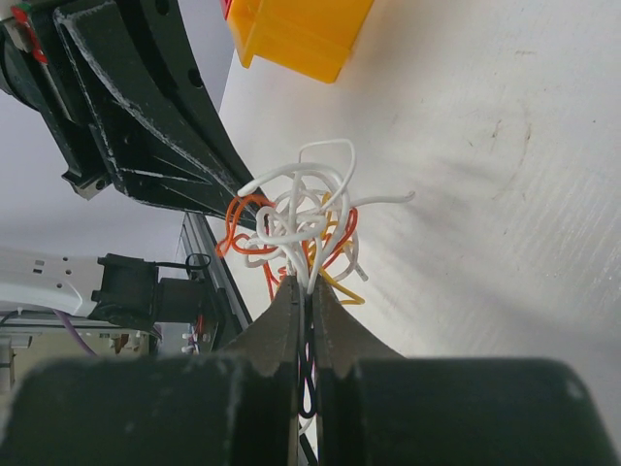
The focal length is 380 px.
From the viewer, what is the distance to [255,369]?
0.039 m

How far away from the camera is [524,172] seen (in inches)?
6.19

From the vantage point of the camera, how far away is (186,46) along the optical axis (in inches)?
6.97

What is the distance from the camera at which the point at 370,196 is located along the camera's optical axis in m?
0.249

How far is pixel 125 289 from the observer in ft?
1.568

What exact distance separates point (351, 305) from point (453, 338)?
0.083m

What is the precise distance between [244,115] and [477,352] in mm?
473

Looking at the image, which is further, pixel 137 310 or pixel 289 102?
pixel 137 310

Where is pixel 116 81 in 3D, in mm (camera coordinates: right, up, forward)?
(-79, 64, 153)

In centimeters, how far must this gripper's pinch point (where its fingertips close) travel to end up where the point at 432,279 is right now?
7.6

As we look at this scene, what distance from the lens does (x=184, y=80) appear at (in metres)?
0.177

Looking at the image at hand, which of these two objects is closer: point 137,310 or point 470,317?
point 470,317

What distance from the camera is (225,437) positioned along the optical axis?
3.0 cm

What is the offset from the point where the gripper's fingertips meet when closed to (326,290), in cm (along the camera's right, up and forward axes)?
(0.6, 0.0, -2.6)

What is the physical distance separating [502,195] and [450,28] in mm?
106

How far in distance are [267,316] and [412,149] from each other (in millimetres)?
155

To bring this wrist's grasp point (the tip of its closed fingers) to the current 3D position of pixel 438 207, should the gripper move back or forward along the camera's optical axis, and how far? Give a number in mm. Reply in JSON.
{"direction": "forward", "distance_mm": 47}

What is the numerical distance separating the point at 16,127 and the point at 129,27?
2.101 ft

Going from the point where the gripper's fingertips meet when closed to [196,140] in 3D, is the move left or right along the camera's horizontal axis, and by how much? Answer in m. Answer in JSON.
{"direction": "left", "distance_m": 0.053}

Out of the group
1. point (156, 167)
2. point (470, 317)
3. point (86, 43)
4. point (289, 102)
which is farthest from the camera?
point (289, 102)

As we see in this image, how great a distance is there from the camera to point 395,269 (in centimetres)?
21.8

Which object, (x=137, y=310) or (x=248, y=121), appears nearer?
(x=137, y=310)

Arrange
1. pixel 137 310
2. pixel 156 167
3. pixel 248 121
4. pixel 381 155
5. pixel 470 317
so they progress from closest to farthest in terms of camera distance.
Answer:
pixel 470 317, pixel 156 167, pixel 381 155, pixel 137 310, pixel 248 121

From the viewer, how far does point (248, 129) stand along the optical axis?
1.685ft

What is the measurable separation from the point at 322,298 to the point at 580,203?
0.333ft

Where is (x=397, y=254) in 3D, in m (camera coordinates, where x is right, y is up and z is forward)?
(0.049, -0.010, 0.218)

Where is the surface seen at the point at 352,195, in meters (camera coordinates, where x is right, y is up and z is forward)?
(0.029, 0.030, 0.267)
